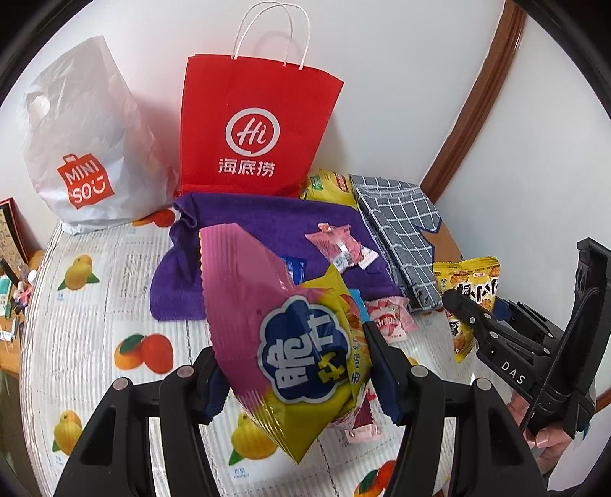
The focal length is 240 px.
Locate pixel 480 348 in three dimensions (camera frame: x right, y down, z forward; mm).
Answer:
(120, 56, 116)

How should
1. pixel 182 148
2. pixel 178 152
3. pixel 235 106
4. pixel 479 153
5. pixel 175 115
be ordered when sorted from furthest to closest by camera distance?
pixel 479 153
pixel 178 152
pixel 175 115
pixel 182 148
pixel 235 106

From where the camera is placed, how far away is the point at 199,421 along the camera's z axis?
0.063 meters

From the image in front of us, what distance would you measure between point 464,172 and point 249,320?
0.758m

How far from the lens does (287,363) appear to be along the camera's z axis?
0.080 m

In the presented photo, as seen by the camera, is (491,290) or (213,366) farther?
(491,290)

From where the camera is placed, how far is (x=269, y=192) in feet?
1.364

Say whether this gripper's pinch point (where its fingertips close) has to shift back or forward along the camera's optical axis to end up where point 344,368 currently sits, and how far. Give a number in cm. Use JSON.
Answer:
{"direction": "back", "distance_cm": 4.7}

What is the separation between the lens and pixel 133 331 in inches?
9.19

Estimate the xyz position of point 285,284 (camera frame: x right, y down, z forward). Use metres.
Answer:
(-0.006, 0.007, 0.090)

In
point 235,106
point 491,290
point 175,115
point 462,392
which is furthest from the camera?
point 175,115

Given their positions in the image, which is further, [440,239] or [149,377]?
[440,239]

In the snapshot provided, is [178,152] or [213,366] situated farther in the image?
[178,152]

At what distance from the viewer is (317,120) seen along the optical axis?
318mm

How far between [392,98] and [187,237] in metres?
0.532

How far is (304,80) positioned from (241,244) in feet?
1.011

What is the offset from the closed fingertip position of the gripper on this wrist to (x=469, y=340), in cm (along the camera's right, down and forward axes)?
(13.6, 2.6, 1.7)

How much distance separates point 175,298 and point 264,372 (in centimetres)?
21.9

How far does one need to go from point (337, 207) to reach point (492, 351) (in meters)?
0.402

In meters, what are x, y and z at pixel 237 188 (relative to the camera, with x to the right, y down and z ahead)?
(-0.114, -0.137, 0.393)

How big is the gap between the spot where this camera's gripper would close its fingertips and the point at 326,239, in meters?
0.268

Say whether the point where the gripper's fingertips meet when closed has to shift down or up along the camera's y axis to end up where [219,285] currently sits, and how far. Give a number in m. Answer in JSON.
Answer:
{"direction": "up", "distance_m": 0.028}

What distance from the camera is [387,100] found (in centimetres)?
42.4

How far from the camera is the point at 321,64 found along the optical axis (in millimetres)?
333

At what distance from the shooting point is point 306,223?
44.4 centimetres

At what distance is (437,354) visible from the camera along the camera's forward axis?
345 millimetres

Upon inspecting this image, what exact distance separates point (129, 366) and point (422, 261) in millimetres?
546
